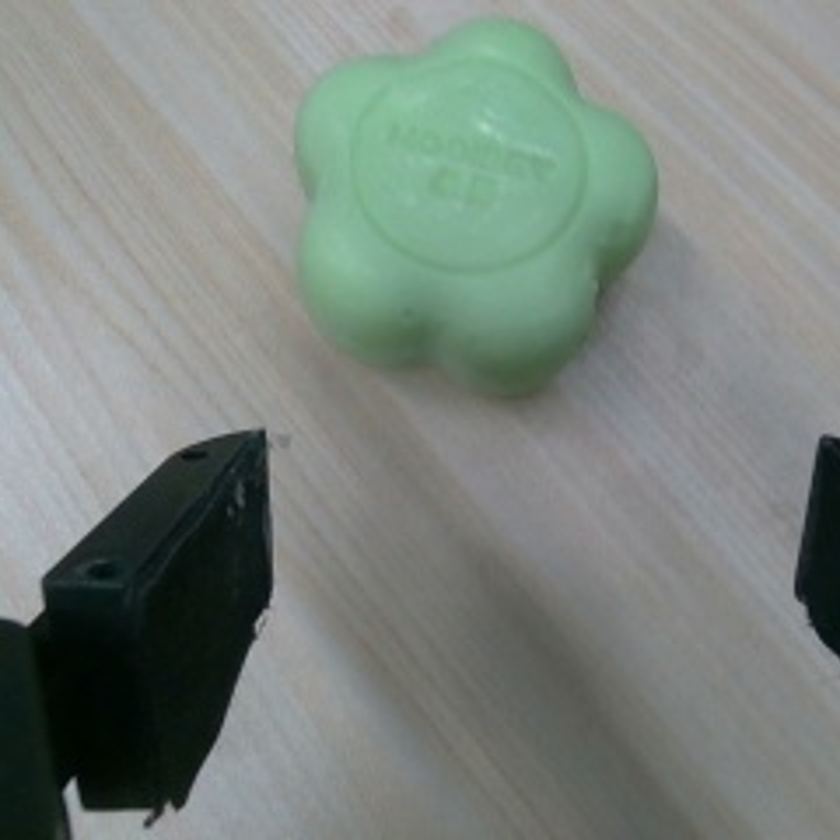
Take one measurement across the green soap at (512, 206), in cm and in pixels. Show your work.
Physical span ≈ 5.7 cm
Edge pixels: (309, 206), (652, 206)
Span in the image = 652 - 309 = 343 px
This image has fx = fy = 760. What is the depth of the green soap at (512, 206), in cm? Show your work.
Distance from the camera = focal length * physical span / span in the image = 760 * 5.7 / 343 = 12.6 cm
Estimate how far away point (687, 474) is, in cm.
15.2
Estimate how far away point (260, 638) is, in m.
0.142
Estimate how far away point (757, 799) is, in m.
0.141
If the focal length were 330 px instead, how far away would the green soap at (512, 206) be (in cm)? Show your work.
Distance from the camera = focal length * physical span / span in the image = 330 * 5.7 / 343 = 5.5 cm
